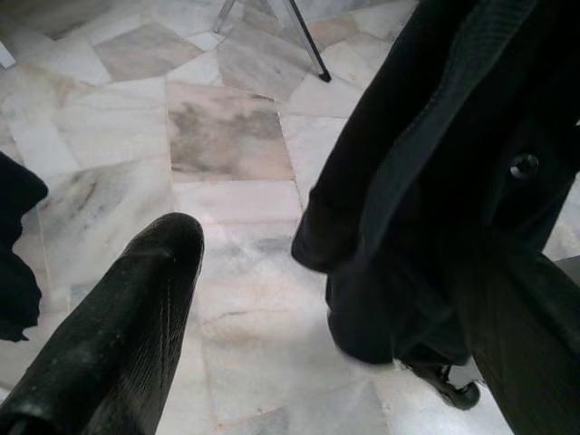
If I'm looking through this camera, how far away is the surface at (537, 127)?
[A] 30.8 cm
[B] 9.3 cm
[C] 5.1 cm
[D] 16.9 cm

[B] 9.3 cm

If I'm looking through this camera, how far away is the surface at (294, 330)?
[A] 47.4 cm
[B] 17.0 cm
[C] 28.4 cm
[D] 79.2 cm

[D] 79.2 cm

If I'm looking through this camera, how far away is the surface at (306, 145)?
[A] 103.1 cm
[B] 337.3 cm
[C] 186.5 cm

[A] 103.1 cm

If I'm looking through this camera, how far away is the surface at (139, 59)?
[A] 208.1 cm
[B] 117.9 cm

[B] 117.9 cm

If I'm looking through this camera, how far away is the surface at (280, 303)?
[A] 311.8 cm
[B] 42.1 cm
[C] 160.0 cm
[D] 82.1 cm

[D] 82.1 cm

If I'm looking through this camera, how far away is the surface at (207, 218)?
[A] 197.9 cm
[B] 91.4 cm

[B] 91.4 cm

